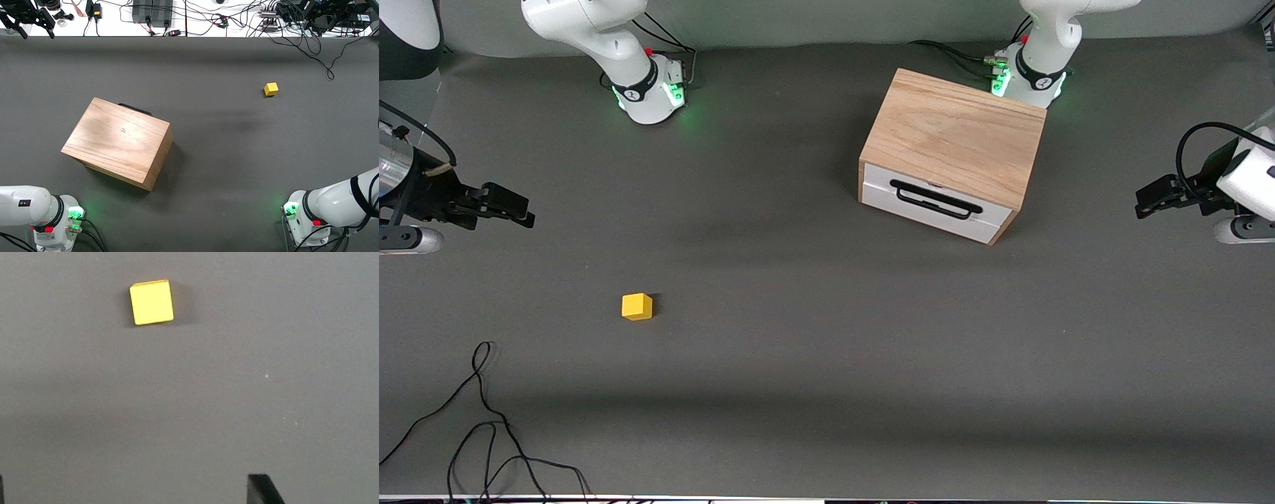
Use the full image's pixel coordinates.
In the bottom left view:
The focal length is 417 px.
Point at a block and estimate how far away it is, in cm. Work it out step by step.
Location: (151, 302)
Opposite edges: (130, 305), (174, 299)
Size in pixels = √((174 - 130)² + (305 - 299)²) = 44 px
Physical size ≈ 5.8 cm
Distance = focal length · physical size / size in pixels = 417 · 5.8 / 44 = 55.0 cm
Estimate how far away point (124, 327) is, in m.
0.595
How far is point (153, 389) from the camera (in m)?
0.612
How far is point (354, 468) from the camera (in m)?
0.623
